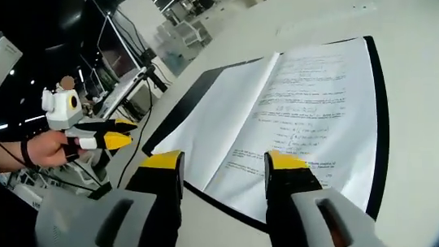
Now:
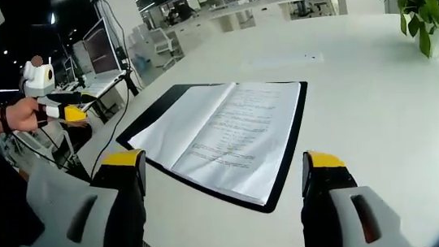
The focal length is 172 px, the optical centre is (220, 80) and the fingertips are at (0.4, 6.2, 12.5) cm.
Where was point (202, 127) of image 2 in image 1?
[244, 123]
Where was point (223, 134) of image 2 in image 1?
[277, 129]
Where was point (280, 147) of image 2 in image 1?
[372, 140]
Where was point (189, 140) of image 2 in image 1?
[227, 145]
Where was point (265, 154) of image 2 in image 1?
[352, 157]
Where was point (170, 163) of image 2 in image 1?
[202, 183]
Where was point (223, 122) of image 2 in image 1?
[274, 110]
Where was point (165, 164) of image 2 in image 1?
[196, 184]
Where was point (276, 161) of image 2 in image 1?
[370, 165]
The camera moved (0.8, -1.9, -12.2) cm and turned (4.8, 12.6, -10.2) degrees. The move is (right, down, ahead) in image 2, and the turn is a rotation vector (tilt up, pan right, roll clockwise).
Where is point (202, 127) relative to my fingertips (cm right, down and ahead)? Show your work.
In image 1: (244, 123)
Lens distortion: too large to triangulate
Estimated depth ≈ 36.8 cm
Right of the camera ≈ -4.1 cm
Down from the camera ≈ 10.6 cm
From the fingertips = (right, down, depth) − fingertips = (-4.1, 10.6, 36.8) − (0.4, 6.2, 12.5) = (-4.5, 4.4, 24.3) cm
Would the fingertips close on that exact spot? no
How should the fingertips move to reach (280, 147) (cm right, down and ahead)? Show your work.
In image 1: (372, 140)
Lens distortion: too large to triangulate
Estimated depth ≈ 25.3 cm
Right of the camera ≈ 9.8 cm
Down from the camera ≈ 11.0 cm
From the fingertips = (right, down, depth) − fingertips = (9.8, 11.0, 25.3) − (0.4, 6.2, 12.5) = (9.4, 4.8, 12.8) cm
Would the fingertips close on that exact spot? no
